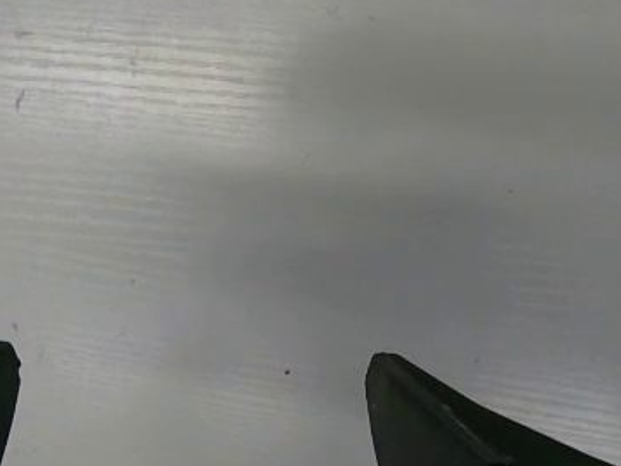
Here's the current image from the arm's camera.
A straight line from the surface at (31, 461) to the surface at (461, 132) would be 23.7 centimeters long.
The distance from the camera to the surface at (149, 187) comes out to 27.4 centimeters.
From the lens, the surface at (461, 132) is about 27.2 centimeters away.
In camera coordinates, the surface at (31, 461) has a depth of 29.5 centimeters.
